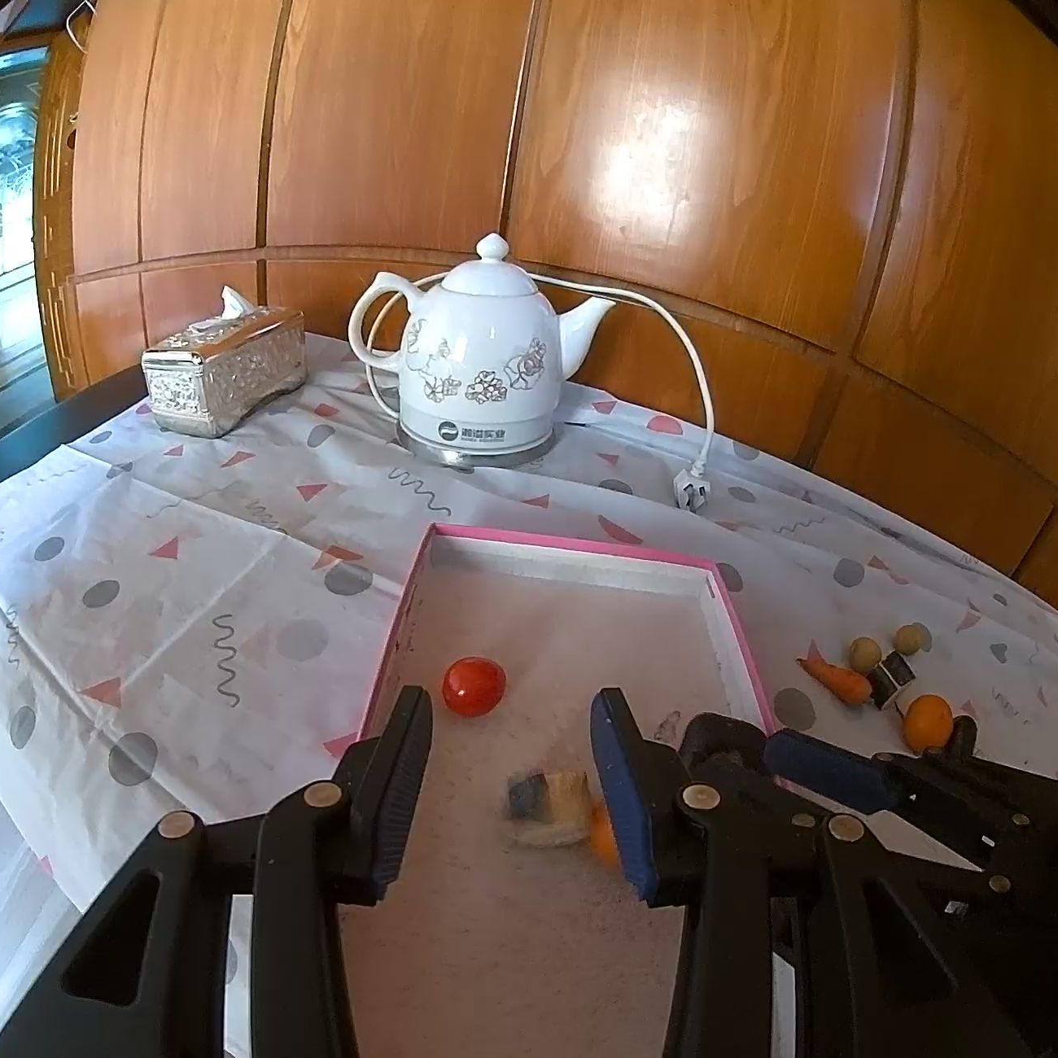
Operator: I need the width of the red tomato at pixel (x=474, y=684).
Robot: 0.029 m.
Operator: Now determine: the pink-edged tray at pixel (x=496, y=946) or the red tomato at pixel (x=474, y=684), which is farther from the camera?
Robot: The red tomato.
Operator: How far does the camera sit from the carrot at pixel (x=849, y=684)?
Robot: 0.258 m.
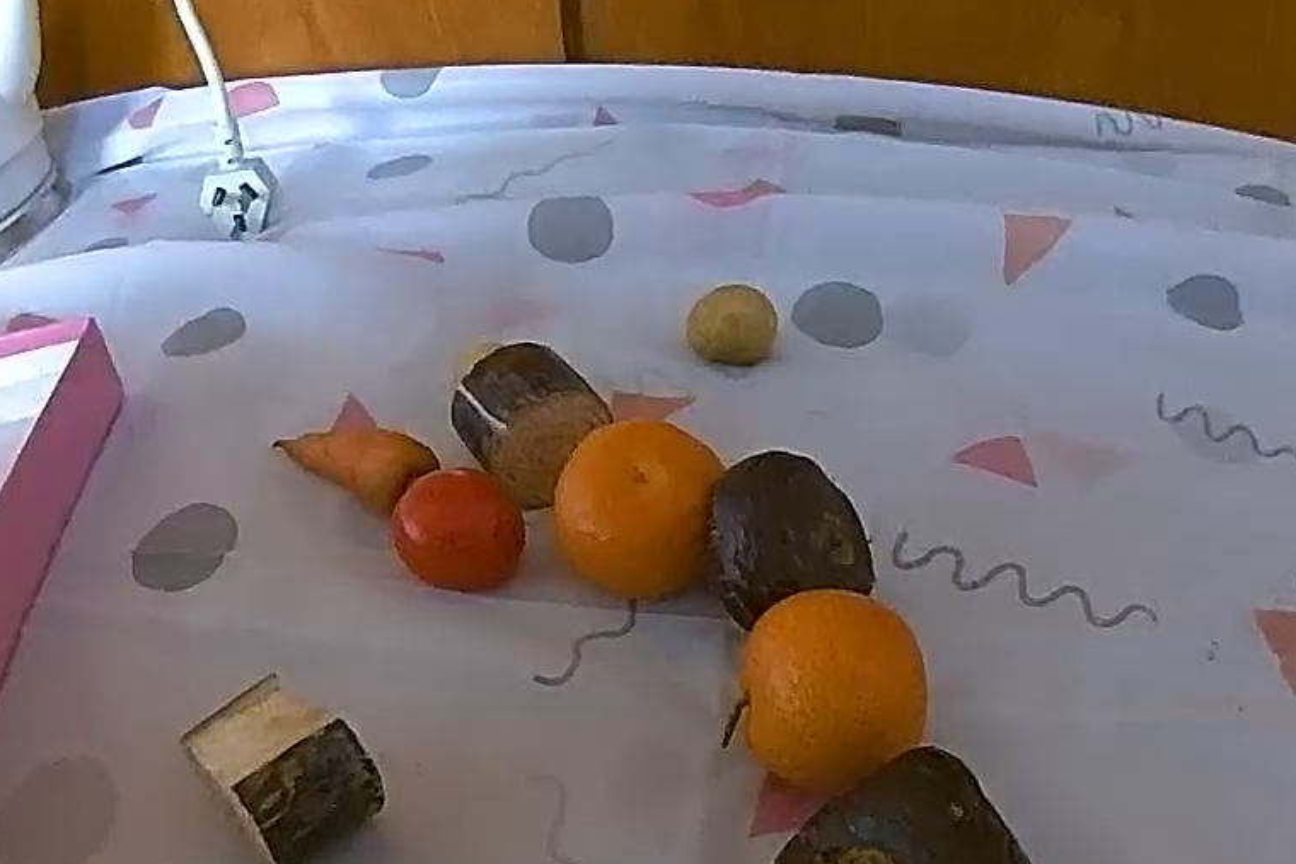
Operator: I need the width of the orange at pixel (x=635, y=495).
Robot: 0.034 m.
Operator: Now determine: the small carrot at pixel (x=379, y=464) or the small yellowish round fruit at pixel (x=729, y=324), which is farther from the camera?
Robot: The small yellowish round fruit.
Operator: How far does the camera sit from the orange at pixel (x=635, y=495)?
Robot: 0.227 m.
